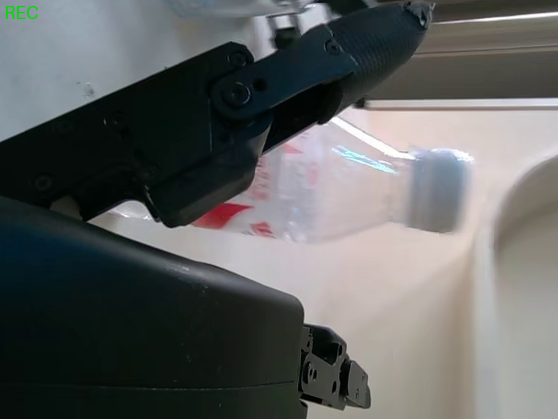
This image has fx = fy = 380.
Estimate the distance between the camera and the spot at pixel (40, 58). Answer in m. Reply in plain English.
It's about 0.170 m away.

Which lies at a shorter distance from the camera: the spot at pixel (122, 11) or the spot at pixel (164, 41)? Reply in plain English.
The nearer one is the spot at pixel (122, 11).

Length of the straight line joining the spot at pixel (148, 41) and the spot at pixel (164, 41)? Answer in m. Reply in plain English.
They're about 0.015 m apart.

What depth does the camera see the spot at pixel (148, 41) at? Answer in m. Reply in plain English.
Close to 0.228 m.

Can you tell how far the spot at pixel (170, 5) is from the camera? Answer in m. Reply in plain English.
I'd estimate 0.240 m.

